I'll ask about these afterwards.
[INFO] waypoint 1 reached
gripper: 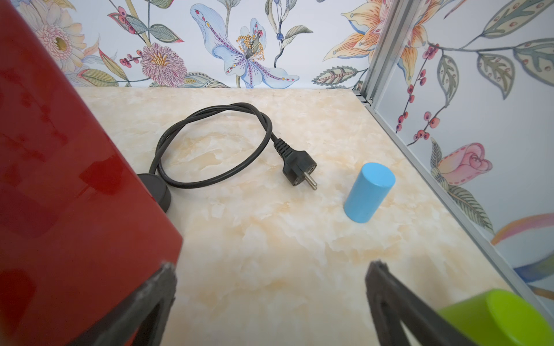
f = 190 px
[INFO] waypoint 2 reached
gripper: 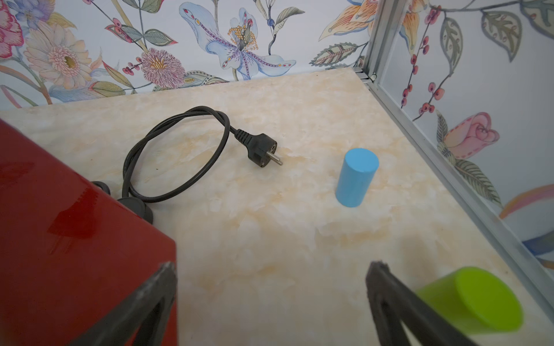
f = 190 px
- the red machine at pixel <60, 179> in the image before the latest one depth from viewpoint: 0.079 m
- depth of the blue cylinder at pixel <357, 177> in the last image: 0.179 m
